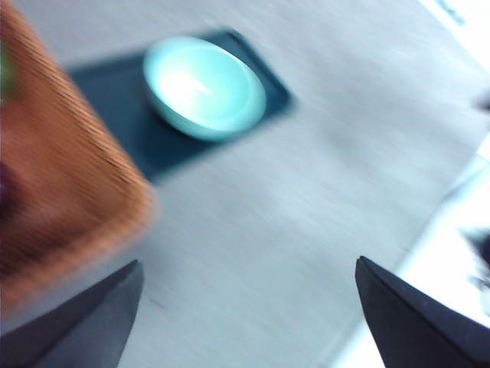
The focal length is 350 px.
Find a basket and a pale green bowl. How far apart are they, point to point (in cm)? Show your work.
Basket: pixel (77, 197), depth: about 31.8 cm
Pale green bowl: pixel (204, 91), depth: about 43.0 cm
Gap in the image plane: about 16.2 cm
Depth gap = 43.0 - 31.8 = 11.2 cm
Distance = sqrt(gap in the image plane^2 + depth gap^2) = sqrt(16.2^2 + 11.2^2) = 19.7 cm
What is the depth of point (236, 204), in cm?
38.9
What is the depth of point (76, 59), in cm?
39.9
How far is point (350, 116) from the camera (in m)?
0.541
